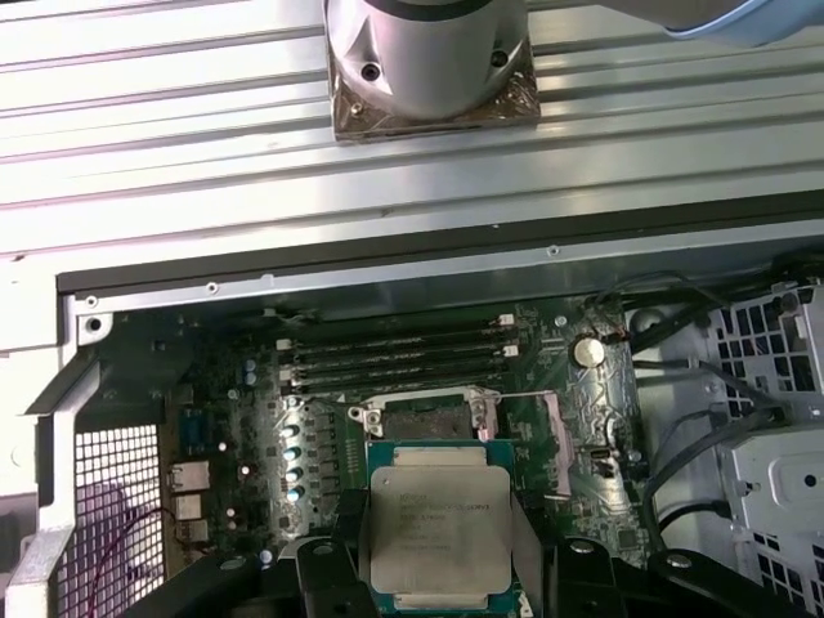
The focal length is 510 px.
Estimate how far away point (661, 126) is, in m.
0.382
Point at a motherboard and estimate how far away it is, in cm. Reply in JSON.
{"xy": [287, 406], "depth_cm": 34.4}
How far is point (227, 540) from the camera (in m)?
0.329
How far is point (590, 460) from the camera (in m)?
0.336
